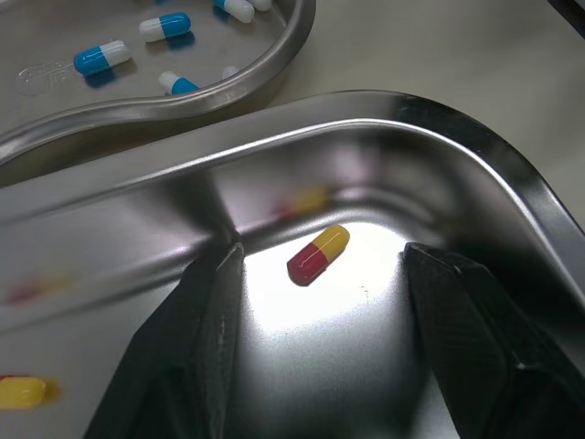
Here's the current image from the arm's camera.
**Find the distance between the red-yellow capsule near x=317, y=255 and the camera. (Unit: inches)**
approximately 3.9 inches

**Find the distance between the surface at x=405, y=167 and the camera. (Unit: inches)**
approximately 3.9 inches

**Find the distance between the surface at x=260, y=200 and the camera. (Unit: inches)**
approximately 3.9 inches

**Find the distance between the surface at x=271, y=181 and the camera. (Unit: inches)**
approximately 3.8 inches

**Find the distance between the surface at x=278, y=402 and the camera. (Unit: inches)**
approximately 3.6 inches

